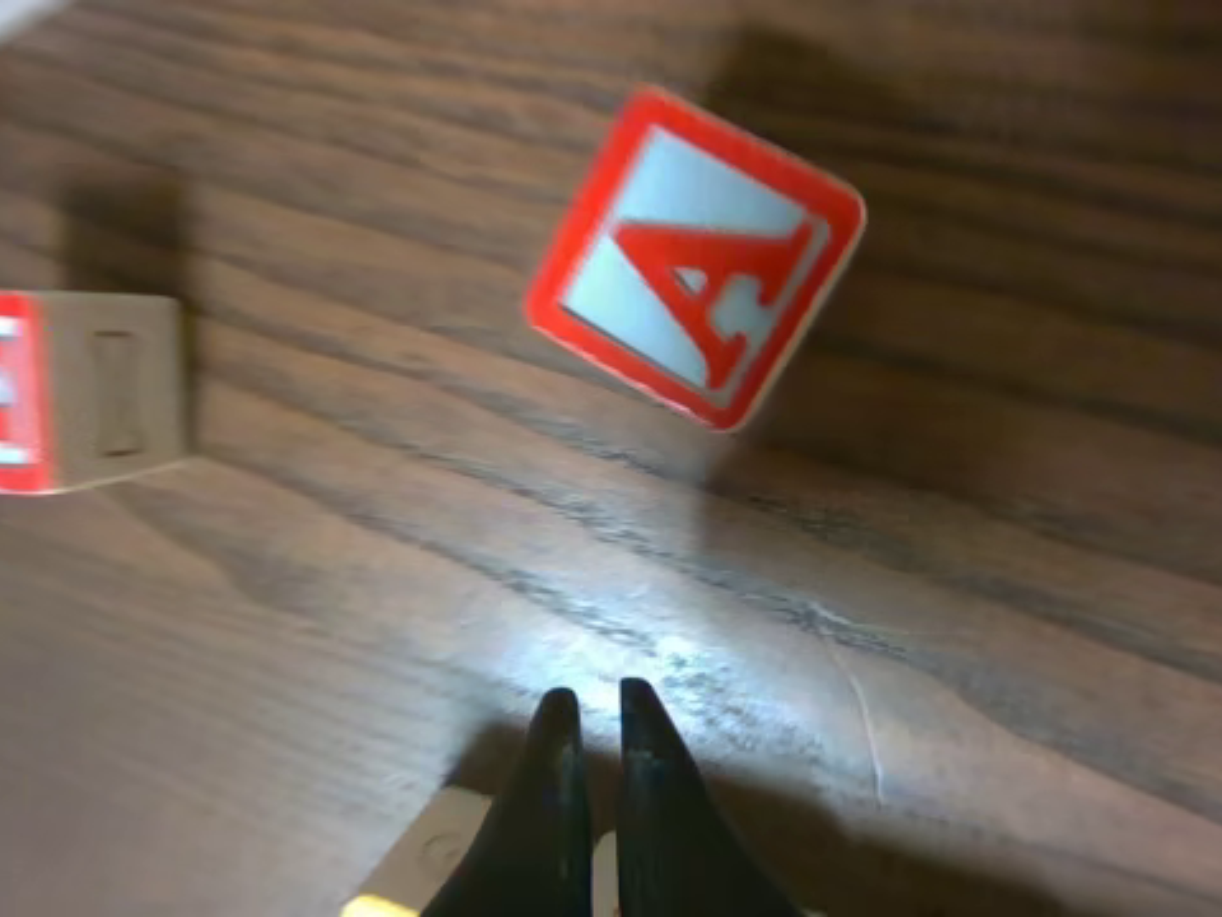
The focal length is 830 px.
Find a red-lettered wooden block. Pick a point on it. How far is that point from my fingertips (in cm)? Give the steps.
Where the fingertips would meet: at (572, 758), depth ≈ 9.5 cm
Red-lettered wooden block: at (711, 230), depth ≈ 8.9 cm
Forward = object depth − fingertip depth = 8.9 − 9.5 = -0.6 cm
Right of the fingertips ≈ 1.5 cm
Down from the fingertips ≈ -5.9 cm
Distance = √(forward² + right² + down²) = √((-0.6)² + 1.5² + (-5.9)²) = 6.1 cm
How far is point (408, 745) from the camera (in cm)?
14.5
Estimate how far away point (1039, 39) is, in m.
0.104
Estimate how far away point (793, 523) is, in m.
0.121
